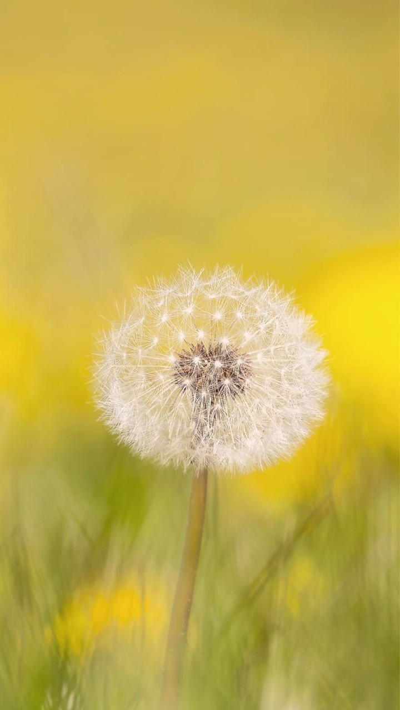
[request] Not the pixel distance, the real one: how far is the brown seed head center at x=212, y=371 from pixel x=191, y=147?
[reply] approx 7.3cm
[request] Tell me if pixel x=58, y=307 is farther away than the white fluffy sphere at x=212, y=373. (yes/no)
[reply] Yes.
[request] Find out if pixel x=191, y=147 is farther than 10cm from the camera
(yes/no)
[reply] Yes.
